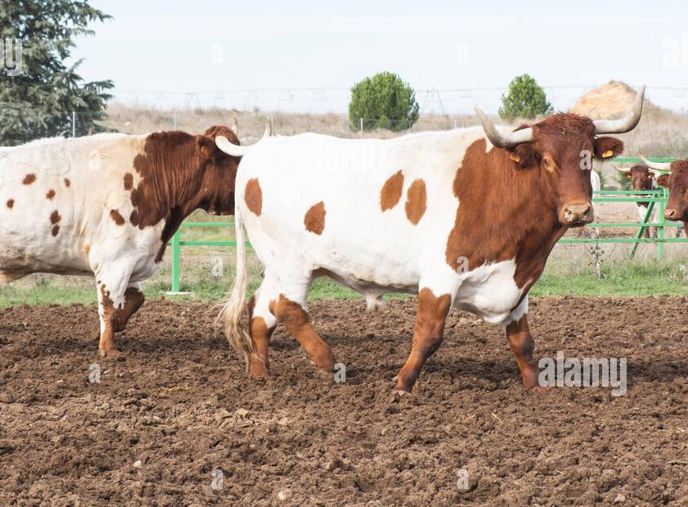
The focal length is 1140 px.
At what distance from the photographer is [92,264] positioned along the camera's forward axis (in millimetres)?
8658

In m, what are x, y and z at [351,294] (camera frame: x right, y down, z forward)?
(0.08, 0.47, 13.08)

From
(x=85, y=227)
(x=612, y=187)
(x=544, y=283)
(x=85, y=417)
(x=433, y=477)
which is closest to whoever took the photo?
(x=433, y=477)

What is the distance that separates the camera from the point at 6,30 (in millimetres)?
25288

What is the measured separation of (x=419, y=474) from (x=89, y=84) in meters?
22.2

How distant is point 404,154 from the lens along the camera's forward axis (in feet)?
23.8

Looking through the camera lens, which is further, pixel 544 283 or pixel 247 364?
pixel 544 283

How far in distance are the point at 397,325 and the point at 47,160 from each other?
11.4 feet

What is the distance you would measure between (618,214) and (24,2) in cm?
1434

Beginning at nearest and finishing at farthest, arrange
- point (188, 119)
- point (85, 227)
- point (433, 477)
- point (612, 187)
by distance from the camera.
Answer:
point (433, 477) < point (85, 227) < point (612, 187) < point (188, 119)

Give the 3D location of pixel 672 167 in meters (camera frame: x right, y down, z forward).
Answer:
(3.29, -0.86, 11.39)

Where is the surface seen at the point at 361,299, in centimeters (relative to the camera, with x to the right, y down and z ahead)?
(19, 49, 1231)

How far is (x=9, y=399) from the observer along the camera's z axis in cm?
715

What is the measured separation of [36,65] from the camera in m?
25.5

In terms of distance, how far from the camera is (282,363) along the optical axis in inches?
325

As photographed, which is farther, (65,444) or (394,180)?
(394,180)

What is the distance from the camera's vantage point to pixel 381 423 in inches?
253

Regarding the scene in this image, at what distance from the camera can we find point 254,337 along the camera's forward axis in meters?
7.78

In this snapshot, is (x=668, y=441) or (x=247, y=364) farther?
(x=247, y=364)

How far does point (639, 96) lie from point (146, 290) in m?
7.65

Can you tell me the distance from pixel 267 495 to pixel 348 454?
2.50 feet

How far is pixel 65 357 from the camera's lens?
8.47m

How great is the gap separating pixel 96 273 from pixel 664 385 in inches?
165
